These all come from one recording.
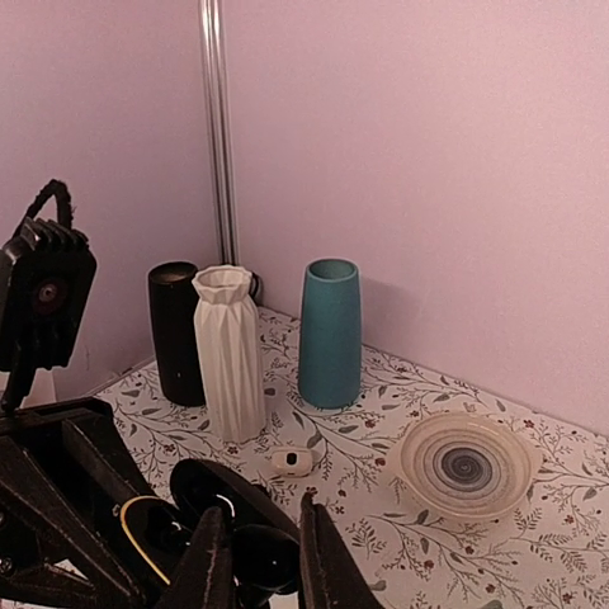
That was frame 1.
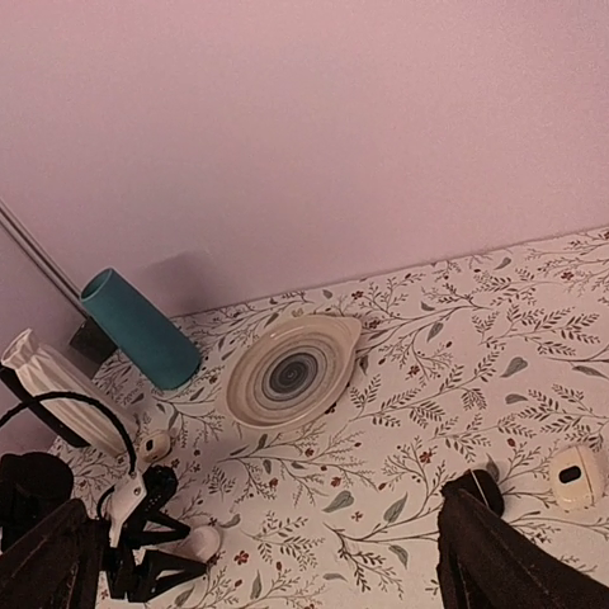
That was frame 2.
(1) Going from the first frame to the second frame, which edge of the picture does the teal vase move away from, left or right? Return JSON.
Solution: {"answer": "right"}
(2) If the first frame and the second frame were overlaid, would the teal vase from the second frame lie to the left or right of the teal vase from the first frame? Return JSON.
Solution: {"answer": "left"}
